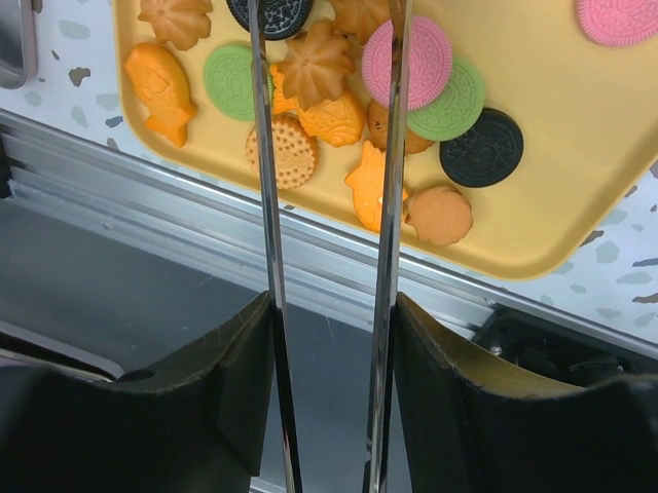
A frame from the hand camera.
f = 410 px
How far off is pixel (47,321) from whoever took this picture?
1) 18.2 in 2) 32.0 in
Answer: 1
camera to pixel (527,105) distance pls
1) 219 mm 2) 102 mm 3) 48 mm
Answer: 1
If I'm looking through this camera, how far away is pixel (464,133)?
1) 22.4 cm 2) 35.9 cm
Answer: 1
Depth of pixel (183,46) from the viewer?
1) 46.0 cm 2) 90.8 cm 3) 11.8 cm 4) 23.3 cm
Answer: 4
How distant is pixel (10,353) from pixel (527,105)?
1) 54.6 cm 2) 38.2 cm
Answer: 1
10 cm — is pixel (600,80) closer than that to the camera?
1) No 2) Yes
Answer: 1
